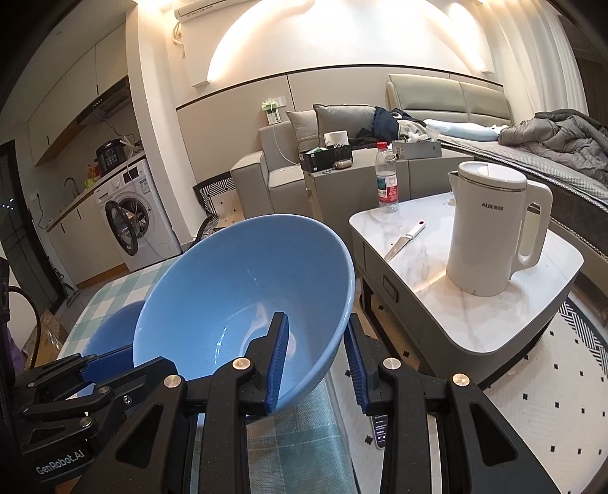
The point at (203, 81) has a depth from the camera of 1.37 metres.
Along the camera's viewing axis, the point at (312, 100) is 1.67 metres out.
Comparing how far the point at (171, 238) and the point at (285, 162) are from the camera, the farther is the point at (285, 162).
Of the point at (225, 288) and the point at (478, 322), the lower depth value goes to the point at (225, 288).
